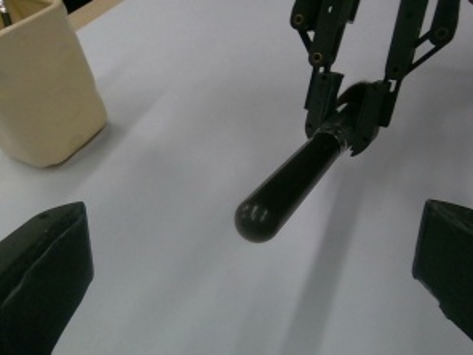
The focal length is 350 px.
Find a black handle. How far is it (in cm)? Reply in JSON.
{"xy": [266, 211], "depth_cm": 11.8}
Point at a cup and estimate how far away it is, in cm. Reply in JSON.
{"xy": [13, 69], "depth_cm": 22.2}
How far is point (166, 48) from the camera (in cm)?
41.0
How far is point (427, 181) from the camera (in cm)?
24.6
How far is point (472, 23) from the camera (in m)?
0.388
